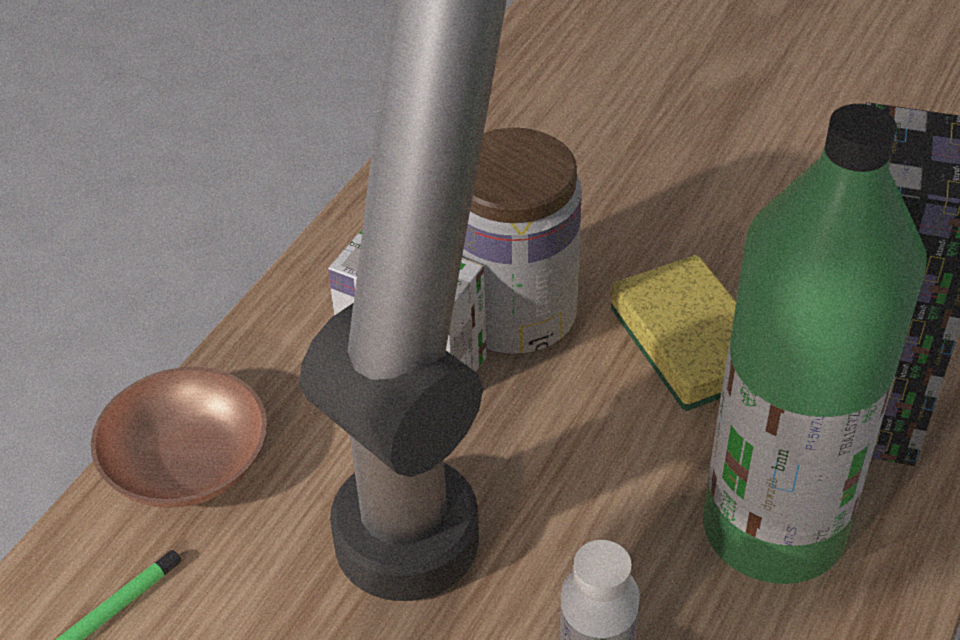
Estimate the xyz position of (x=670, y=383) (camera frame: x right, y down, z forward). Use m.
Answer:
(0.126, 0.042, 0.936)

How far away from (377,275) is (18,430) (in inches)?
59.89

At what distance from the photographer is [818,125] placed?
1.133 metres

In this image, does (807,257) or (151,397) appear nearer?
(807,257)

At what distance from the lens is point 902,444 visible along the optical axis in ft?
2.898

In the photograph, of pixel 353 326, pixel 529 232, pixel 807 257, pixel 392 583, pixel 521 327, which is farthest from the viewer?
pixel 521 327

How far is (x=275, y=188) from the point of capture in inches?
95.44

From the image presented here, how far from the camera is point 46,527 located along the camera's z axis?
0.878m

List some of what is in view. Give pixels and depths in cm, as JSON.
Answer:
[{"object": "bowl", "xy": [179, 436], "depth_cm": 92.1}, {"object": "jar", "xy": [526, 238], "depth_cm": 88.5}]

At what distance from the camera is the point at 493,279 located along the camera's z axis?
2.998 ft

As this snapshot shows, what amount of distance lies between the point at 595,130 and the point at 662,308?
0.229 m

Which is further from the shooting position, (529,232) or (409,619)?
(529,232)

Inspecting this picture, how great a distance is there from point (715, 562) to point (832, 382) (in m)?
0.187

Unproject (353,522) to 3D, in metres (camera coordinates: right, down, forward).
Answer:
(-0.075, 0.120, 0.833)

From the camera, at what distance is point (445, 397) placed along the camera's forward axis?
2.402 feet

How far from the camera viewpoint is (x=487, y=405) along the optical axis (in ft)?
3.078

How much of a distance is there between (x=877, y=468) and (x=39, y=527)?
1.731 feet

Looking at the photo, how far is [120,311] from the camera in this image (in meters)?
2.229
